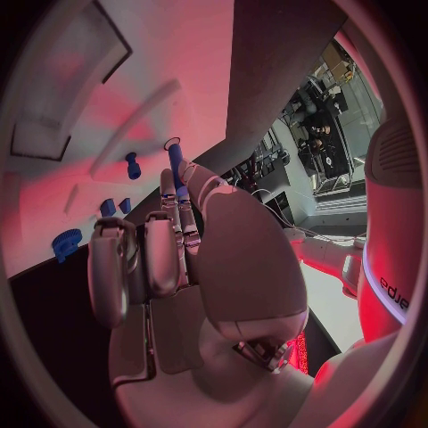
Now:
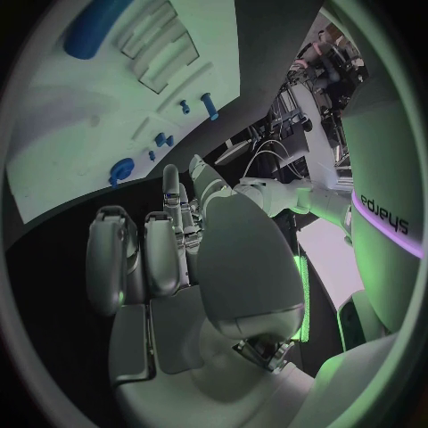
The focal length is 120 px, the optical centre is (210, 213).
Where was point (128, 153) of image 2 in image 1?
[69, 225]
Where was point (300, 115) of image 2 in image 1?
[280, 151]
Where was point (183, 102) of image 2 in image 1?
[130, 155]
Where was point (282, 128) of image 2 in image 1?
[263, 165]
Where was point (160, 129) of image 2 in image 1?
[105, 195]
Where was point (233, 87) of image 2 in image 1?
[216, 127]
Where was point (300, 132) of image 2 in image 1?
[281, 167]
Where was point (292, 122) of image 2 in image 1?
[272, 158]
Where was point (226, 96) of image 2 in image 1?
[205, 140]
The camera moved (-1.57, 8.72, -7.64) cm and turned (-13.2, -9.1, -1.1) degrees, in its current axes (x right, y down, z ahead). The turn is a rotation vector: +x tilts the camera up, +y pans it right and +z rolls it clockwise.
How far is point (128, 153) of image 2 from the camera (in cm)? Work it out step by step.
In image 1: (69, 225)
Lens distortion: too large to triangulate
Estimated depth ~ 21.5 cm
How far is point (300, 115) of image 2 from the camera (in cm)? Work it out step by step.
In image 1: (280, 151)
Lens distortion: too large to triangulate
Estimated depth ~ 100.9 cm
